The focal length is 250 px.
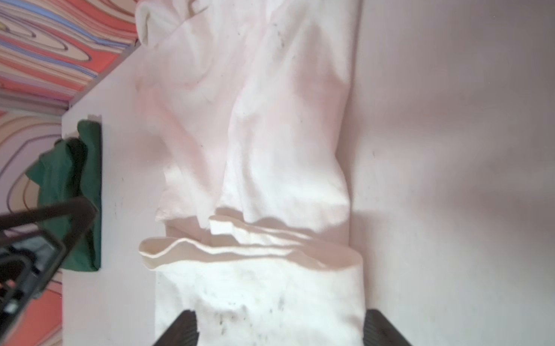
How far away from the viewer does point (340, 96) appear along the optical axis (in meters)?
0.159

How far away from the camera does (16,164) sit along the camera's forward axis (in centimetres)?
57.4

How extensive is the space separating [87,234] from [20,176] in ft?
1.065

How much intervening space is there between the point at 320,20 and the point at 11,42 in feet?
1.686

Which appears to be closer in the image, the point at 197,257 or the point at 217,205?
the point at 197,257

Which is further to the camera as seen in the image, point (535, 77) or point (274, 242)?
point (274, 242)

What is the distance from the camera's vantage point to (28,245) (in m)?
0.139

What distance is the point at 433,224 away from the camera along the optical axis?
0.127m

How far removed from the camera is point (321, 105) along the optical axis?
16.4 centimetres

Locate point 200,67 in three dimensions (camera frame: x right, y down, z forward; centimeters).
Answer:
(-7.7, -9.8, 25.6)

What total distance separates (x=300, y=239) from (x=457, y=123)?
0.345ft

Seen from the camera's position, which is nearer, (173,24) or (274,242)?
(274,242)

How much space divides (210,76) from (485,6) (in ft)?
0.672

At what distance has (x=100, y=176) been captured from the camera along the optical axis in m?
0.425

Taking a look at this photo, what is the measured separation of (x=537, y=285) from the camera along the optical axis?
10.3cm

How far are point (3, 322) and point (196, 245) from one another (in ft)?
0.358

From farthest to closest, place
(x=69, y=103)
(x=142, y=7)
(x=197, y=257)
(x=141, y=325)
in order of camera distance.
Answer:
(x=69, y=103)
(x=141, y=325)
(x=142, y=7)
(x=197, y=257)

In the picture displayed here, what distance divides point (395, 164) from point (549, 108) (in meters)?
0.062

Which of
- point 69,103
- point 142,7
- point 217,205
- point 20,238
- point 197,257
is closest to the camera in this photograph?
point 20,238

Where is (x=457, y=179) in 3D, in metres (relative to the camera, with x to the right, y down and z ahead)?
(0.087, 0.003, 0.122)

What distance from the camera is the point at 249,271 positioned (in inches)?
7.06

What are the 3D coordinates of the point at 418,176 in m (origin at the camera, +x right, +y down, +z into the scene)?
(0.074, 0.002, 0.132)

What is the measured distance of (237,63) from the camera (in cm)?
22.2
